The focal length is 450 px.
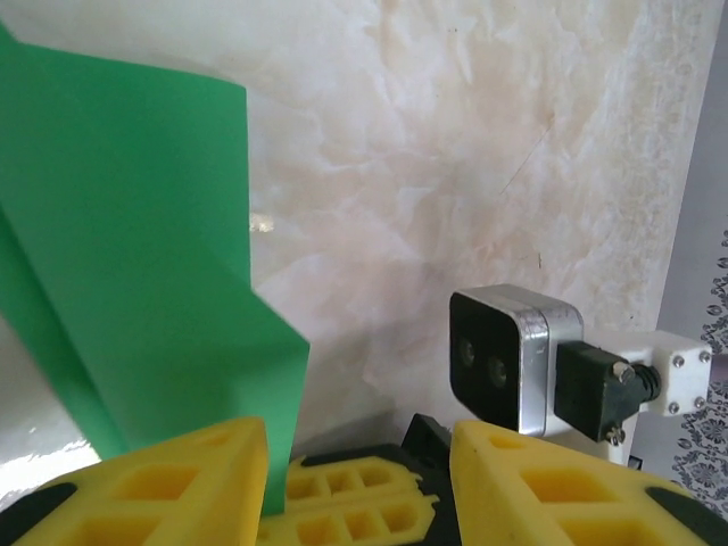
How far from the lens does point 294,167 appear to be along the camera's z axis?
134mm

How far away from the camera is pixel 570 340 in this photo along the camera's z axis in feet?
0.38

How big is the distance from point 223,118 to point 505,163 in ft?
0.49

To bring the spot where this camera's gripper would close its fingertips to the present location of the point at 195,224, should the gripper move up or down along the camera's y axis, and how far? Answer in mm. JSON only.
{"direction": "up", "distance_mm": 48}

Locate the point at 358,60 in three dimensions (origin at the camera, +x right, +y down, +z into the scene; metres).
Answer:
(0.001, -0.069, 0.143)

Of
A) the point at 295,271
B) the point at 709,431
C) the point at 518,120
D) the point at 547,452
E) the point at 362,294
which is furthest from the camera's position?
the point at 709,431

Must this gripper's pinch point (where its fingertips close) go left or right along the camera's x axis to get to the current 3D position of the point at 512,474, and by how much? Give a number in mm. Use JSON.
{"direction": "right", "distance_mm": 23}

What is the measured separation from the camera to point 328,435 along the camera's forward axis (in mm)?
165

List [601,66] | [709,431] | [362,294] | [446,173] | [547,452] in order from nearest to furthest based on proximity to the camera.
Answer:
[547,452] < [362,294] < [446,173] < [601,66] < [709,431]

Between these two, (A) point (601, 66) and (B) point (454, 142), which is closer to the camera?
(B) point (454, 142)

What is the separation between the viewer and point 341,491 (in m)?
0.13

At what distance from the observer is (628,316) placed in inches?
17.05

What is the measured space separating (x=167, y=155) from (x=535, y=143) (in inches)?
7.68

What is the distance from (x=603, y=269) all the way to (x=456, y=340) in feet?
0.87

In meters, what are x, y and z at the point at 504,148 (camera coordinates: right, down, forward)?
(0.071, -0.062, 0.215)

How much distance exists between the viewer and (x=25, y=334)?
3.67 inches

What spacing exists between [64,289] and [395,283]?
0.374 ft

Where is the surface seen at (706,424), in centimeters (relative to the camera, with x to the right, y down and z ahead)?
(44.6, 18.8, 56.4)

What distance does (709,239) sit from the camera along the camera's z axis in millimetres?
540

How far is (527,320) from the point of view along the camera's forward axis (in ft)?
0.37

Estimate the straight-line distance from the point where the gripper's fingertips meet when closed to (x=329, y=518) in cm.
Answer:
3.9

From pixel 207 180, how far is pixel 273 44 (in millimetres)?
42

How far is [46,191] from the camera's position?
3.27 inches

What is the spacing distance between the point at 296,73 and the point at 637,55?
31.2cm

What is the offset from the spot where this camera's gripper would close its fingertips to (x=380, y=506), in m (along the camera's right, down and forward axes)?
(0.006, 0.028, 0.026)

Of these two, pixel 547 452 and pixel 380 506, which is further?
pixel 380 506

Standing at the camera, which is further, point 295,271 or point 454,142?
point 454,142
